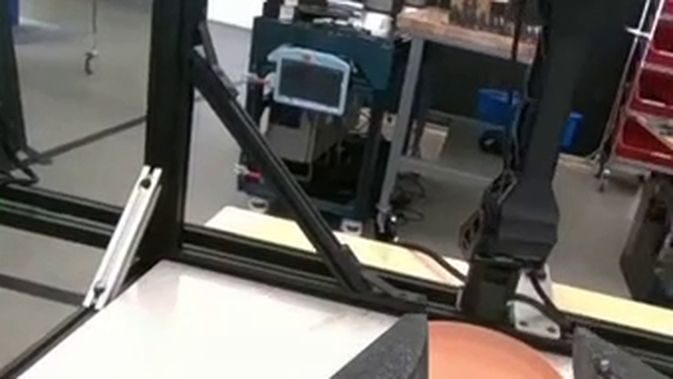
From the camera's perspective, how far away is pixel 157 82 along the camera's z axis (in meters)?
0.644

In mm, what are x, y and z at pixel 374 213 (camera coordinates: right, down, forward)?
(182, 111, 2946)

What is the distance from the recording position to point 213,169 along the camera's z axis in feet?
10.229

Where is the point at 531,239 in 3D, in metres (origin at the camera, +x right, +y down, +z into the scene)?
(0.192, 0.049, 0.612)

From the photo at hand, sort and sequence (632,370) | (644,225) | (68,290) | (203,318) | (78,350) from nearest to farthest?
1. (632,370)
2. (78,350)
3. (203,318)
4. (68,290)
5. (644,225)

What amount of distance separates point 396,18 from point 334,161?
71.4 cm

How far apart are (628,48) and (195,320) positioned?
148.62 inches

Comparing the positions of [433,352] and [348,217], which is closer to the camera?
[433,352]

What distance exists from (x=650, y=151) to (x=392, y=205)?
148.8 centimetres

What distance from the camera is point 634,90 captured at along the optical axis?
11.623ft

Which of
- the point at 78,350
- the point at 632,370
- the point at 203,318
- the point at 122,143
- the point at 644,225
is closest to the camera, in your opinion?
the point at 632,370

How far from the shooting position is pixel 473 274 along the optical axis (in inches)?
25.98

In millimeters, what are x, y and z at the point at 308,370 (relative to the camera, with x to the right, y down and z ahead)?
(-23, 158, 561)

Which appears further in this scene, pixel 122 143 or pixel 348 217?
pixel 122 143

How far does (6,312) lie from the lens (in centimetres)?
201.8

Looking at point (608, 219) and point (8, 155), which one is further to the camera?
point (608, 219)

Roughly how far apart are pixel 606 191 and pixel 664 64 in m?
0.882

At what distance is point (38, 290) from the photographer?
2.140 metres

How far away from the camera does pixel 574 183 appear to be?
13.242 feet

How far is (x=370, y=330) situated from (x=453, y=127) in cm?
295.4

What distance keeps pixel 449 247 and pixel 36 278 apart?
1580 millimetres

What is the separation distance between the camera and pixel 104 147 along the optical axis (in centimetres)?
326.9

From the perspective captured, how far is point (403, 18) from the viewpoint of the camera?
103.96 inches
